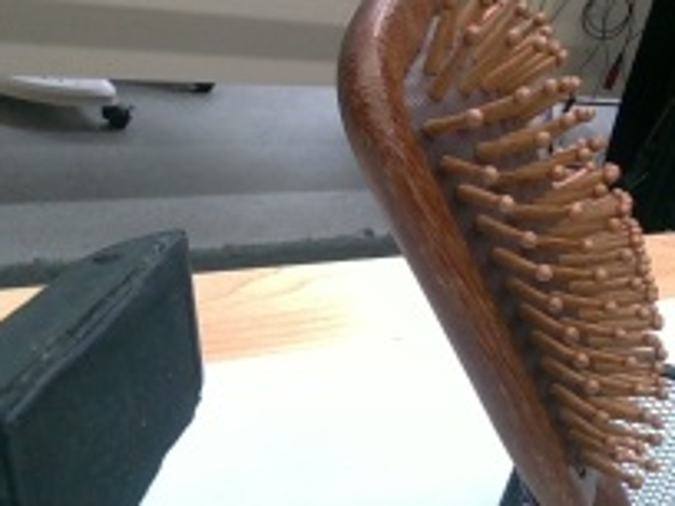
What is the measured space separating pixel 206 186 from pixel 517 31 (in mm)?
1599

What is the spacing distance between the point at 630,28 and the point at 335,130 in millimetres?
849

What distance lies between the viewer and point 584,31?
1549mm

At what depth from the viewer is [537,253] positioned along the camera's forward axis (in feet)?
0.434

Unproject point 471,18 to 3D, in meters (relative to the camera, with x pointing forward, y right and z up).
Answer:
(0.132, 0.026, 0.045)

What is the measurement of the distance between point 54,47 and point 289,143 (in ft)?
2.449

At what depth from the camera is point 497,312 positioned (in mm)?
136

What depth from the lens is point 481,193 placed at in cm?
12.4

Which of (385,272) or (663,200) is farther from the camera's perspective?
(663,200)

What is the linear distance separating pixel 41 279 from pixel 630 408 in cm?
133.6

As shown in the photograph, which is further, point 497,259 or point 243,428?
point 243,428

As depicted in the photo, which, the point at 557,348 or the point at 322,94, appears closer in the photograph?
the point at 557,348

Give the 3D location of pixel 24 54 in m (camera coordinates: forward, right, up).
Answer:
(1.268, -0.511, 0.332)

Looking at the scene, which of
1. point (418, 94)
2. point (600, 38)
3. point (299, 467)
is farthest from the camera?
point (600, 38)

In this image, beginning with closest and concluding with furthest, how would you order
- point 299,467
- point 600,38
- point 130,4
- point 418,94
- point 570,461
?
1. point 418,94
2. point 570,461
3. point 299,467
4. point 130,4
5. point 600,38

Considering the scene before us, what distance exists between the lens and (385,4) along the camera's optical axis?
13.3 cm

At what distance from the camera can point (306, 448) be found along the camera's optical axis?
0.312m

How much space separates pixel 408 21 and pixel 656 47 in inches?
53.87

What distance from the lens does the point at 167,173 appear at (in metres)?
1.713

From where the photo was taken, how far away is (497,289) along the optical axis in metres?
0.135

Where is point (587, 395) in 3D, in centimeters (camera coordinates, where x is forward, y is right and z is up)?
(14.3, 5.1, -2.9)

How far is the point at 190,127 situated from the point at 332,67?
595mm

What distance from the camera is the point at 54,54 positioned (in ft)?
4.204
